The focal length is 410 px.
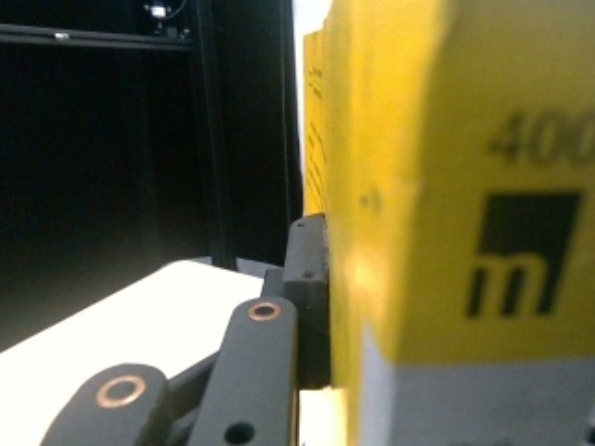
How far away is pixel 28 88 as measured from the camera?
1165 mm

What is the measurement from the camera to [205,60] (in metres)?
1.519

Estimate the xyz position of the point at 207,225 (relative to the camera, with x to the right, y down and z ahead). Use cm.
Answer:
(-38.9, 1.2, 178.9)

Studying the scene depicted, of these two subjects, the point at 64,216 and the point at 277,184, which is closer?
the point at 64,216

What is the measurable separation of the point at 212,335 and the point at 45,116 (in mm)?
1035

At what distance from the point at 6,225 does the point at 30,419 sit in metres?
0.947

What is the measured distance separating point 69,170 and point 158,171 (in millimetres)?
352

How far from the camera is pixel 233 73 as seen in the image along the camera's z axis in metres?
1.534

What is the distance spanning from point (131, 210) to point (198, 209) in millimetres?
292

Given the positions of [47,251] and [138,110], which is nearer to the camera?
[47,251]

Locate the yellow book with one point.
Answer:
(449,175)

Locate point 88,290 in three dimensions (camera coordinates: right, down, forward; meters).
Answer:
(-0.724, 0.236, 1.447)

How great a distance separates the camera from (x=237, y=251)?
1820 mm

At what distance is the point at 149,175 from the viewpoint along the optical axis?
1.587 meters

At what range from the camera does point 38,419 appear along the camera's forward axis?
42.2 cm

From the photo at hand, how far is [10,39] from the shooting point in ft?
3.419

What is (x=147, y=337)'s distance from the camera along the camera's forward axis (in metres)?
0.543
